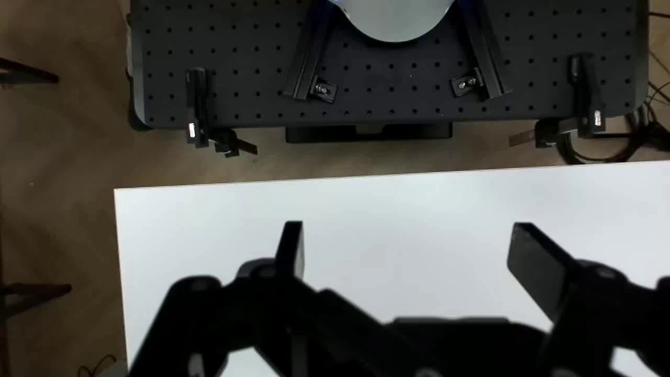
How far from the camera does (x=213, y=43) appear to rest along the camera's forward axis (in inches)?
27.23

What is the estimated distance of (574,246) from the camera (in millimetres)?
687

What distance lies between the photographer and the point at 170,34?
696 millimetres

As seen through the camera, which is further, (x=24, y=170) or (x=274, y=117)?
(x=24, y=170)

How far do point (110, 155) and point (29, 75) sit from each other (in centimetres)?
38.8

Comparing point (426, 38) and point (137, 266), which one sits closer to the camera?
point (426, 38)

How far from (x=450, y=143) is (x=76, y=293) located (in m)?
1.583

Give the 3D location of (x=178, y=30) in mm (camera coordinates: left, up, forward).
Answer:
(286, 289, 694)

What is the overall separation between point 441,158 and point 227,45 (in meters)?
0.969

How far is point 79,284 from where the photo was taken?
1.530 m

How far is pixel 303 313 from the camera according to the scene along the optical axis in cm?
9.1

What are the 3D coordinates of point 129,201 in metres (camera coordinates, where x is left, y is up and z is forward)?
(0.395, -0.021, 0.731)

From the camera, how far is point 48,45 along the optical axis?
150.3cm

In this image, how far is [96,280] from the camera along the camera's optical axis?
60.04 inches

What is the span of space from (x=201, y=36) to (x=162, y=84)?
11.3 cm

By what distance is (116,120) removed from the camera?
59.10 inches

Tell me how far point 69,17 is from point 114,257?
951 millimetres

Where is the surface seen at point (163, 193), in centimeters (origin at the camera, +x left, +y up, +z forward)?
(32.8, -0.6, 72.6)

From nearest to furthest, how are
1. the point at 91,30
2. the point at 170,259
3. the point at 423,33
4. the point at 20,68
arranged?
1. the point at 423,33
2. the point at 170,259
3. the point at 20,68
4. the point at 91,30

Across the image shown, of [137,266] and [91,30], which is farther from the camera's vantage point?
[91,30]

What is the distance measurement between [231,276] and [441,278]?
0.390m

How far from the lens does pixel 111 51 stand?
4.887 feet

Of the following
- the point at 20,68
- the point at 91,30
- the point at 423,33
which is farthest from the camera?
the point at 91,30
